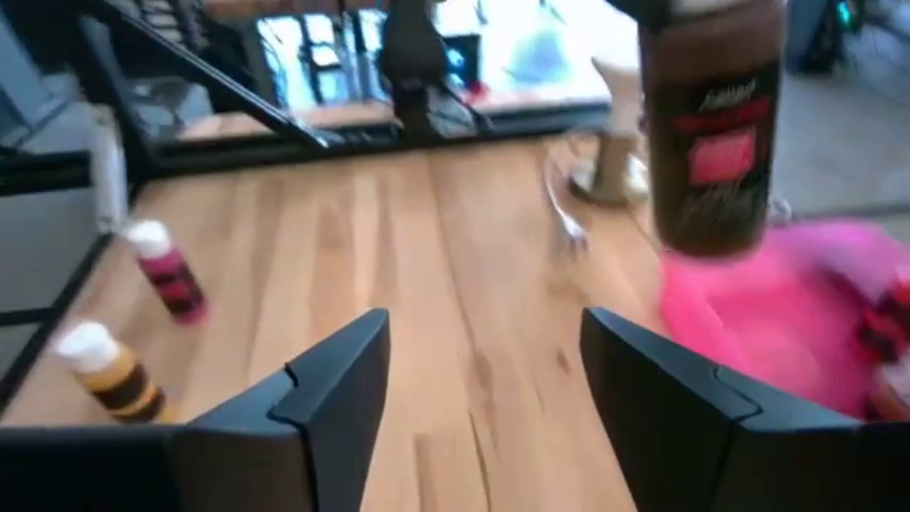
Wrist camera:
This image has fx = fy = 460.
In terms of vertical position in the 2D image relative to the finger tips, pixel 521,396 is further down.
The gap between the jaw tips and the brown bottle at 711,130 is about 0.081 meters.
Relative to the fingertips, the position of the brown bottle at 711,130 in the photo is higher.
